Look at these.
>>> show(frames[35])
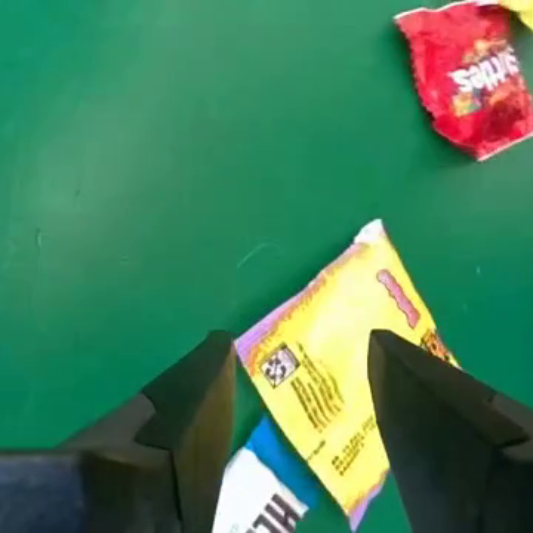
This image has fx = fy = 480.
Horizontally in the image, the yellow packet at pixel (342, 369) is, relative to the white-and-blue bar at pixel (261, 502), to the right.
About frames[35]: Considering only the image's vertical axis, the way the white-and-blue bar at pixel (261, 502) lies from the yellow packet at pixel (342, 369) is down.
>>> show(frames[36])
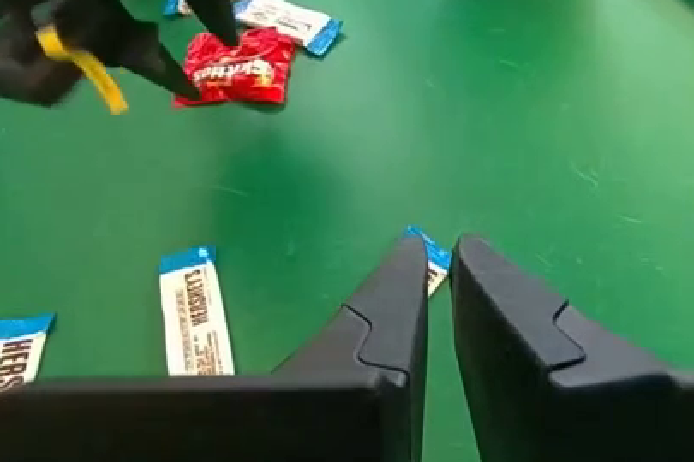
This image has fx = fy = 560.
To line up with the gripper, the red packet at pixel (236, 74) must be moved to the right in this image.
